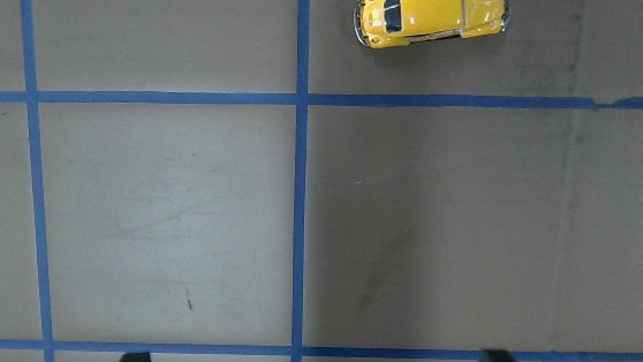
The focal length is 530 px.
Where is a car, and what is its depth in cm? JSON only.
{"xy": [393, 16], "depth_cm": 42.0}
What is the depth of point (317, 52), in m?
0.460
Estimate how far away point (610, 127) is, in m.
0.464
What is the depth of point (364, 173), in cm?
47.9
